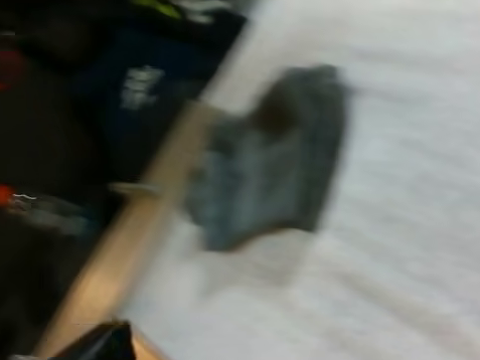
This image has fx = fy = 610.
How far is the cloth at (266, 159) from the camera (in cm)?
58.9
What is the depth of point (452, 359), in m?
0.395
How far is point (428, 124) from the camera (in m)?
0.478
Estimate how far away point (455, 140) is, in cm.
45.6
